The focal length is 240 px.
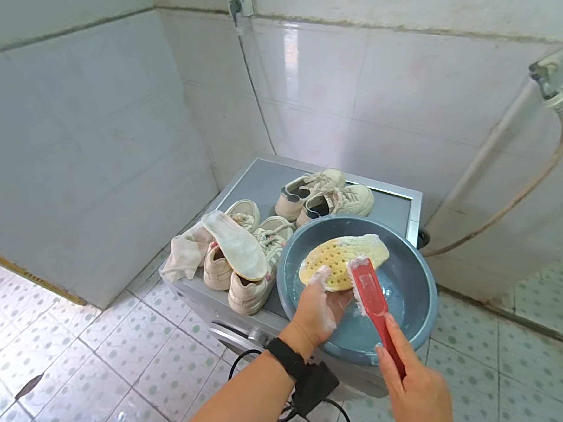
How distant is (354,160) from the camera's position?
3.532 feet

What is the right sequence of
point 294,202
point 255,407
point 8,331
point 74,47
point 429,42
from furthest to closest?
point 8,331
point 74,47
point 429,42
point 294,202
point 255,407

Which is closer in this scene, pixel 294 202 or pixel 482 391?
pixel 294 202

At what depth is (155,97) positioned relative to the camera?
4.107 feet

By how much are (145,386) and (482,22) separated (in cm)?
186.4

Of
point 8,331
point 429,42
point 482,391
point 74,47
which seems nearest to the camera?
point 429,42

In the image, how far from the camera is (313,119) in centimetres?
105.6

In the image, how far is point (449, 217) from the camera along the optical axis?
1038 mm

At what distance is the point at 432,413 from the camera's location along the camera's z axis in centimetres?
27.5

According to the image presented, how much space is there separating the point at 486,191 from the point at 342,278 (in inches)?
34.50

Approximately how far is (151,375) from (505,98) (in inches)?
70.43

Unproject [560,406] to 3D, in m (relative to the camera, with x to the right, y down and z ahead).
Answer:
(1.232, 0.864, 1.054)

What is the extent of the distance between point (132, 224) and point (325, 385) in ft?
4.686

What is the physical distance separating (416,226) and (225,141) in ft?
3.986

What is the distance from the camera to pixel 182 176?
5.117 feet

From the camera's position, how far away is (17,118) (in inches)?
34.28

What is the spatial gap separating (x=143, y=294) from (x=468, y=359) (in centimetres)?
179.4

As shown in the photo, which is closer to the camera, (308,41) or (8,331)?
(308,41)

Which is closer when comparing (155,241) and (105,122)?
(105,122)

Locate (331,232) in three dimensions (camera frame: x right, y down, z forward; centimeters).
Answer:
(12.5, 5.4, 59.1)

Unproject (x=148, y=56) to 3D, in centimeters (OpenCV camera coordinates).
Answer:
(-64.1, -74.3, 114.9)

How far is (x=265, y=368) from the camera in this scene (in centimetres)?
32.6

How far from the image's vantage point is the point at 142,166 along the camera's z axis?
133.4 centimetres
